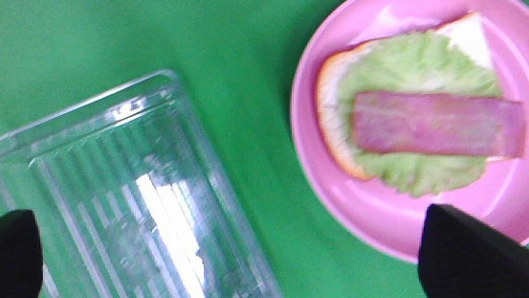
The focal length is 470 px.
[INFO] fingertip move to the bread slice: Right: 6.6 in; up: 0.3 in; forward: 9.0 in.
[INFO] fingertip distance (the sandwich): 9.6 in.
